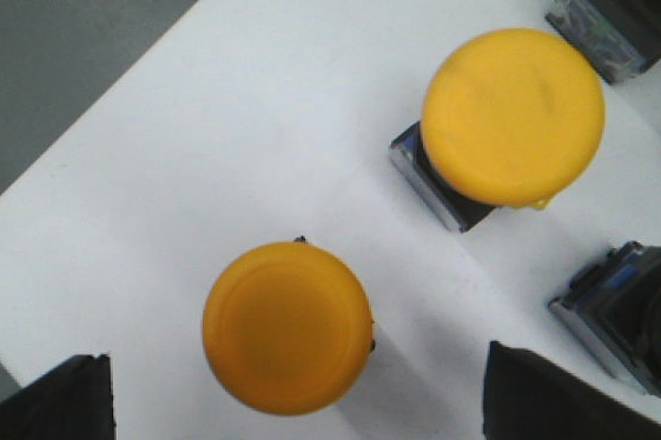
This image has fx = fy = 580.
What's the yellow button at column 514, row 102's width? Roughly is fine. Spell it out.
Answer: four centimetres
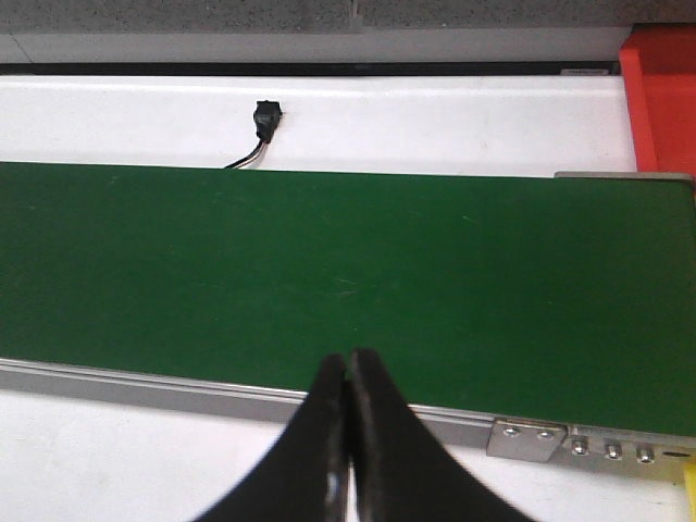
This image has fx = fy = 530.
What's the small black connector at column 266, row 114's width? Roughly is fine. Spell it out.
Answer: two centimetres
